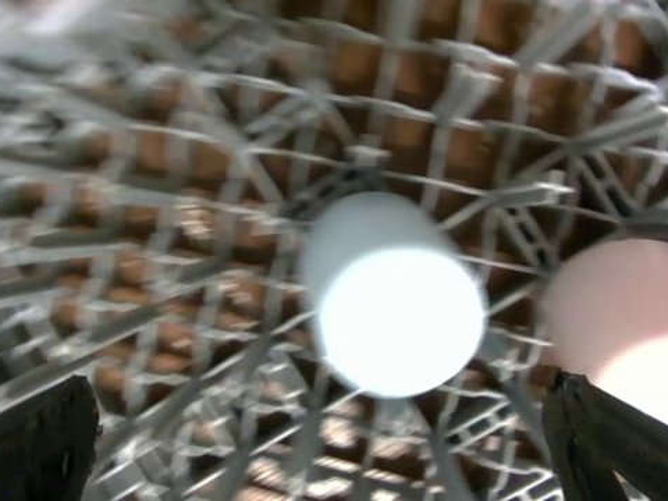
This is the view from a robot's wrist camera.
point (338, 216) range from camera:
8 in
point (63, 273) range from camera:
11 in
point (127, 260) range from camera:
11 in
point (281, 269) range from camera:
11 in
